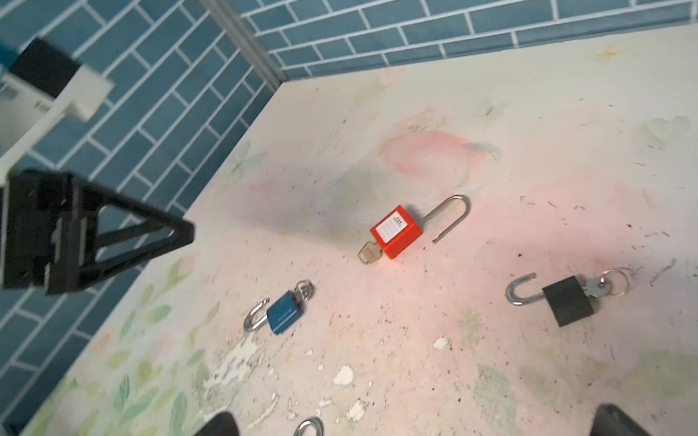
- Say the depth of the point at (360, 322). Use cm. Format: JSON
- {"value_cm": 39.2}
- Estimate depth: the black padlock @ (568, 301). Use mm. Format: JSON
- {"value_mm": 273}
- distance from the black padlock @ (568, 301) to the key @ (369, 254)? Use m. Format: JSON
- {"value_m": 0.212}
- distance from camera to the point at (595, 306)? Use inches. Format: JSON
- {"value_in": 10.7}
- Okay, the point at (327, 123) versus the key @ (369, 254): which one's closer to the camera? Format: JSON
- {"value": "key @ (369, 254)"}
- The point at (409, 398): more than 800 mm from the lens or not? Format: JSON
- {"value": false}
